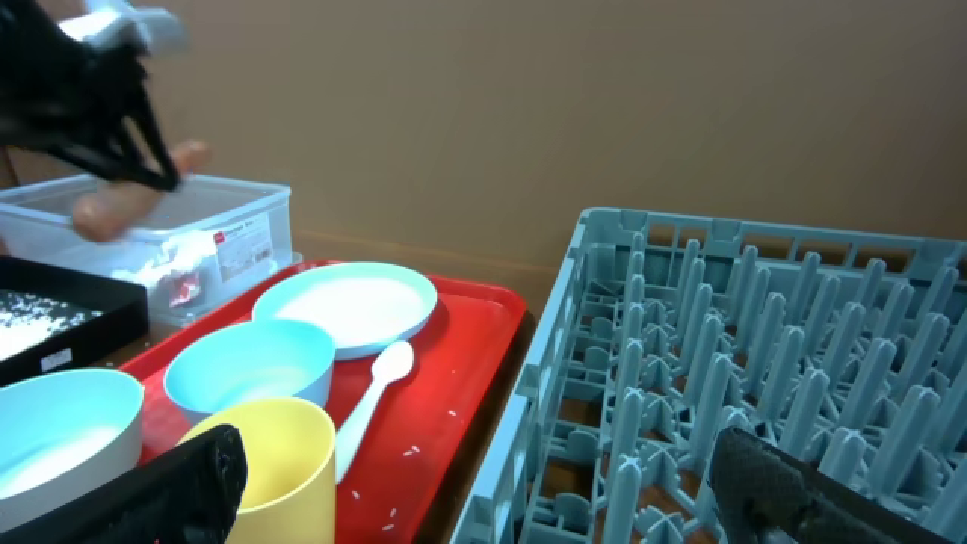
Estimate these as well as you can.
Q: If I wanted my jaws lined up with the cup near x=287, y=428, how far would I slide sideways? [centimetres] Tell me briefly.
A: From here, 10.3 cm to the left.
Q: If I wanted my jaws lined up with the blue bowl near x=263, y=360, how far would I slide sideways? [centimetres] Tell me briefly.
A: From here, 18.2 cm to the left.
Q: If we only count the gripper's forward direction, how far is the blue bowl near x=263, y=360 from the fingertips? [centimetres] Tell me briefly.
A: 26.8 cm in the pointing direction.
